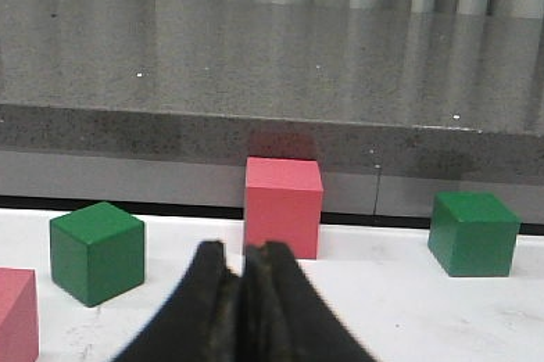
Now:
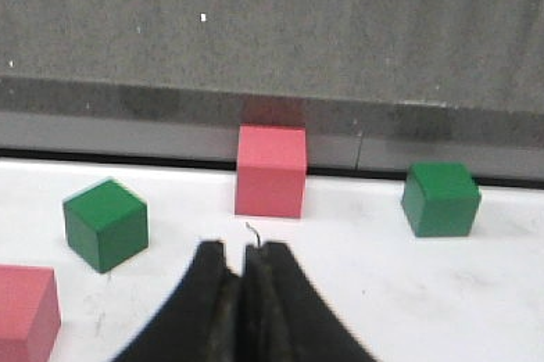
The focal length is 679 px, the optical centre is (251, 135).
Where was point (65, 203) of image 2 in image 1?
[53, 221]
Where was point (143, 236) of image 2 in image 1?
[139, 269]
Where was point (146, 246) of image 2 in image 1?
[141, 282]
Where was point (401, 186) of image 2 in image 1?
[426, 231]
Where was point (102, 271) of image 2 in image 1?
[90, 304]
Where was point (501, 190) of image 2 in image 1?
[536, 237]
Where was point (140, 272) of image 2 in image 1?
[134, 306]
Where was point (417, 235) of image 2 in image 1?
[450, 274]
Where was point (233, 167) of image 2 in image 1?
[240, 210]
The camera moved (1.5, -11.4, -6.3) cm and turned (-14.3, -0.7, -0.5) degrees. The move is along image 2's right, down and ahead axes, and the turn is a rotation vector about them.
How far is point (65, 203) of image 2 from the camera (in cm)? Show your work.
Match in image 1: (53, 221)
Lens distortion: small
Without the rotation = (53, 221) rotated by (14.3, 0.7, 0.5) degrees = (62, 49)
Shift in y = 49 − 203 = -154 px
Pixels from centre = 49 − 135 = -86 px
Depth = (focal length × move down − pixels from centre × move ahead) ÷ shift = (679 × (-11.4) − (-86) × (-6.3)) ÷ (-154) = (-7740.6 − 541.8) ÷ (-154) = -8282.4 ÷ (-154) = 53.8 cm
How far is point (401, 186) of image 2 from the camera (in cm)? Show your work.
Match in image 1: (426, 231)
Lens distortion: small
Without the rotation = (426, 231) rotated by (14.3, 0.7, 0.5) degrees = (434, 62)
Shift in y = 62 − 186 = -124 px
Pixels from centre = 62 − 135 = -73 px
Depth = (focal length × move down − pixels from centre × move ahead) ÷ shift = (679 × (-11.4) − (-73) × (-6.3)) ÷ (-124) = (-7740.6 − 459.9) ÷ (-124) = -8200.5 ÷ (-124) = 66.1 cm
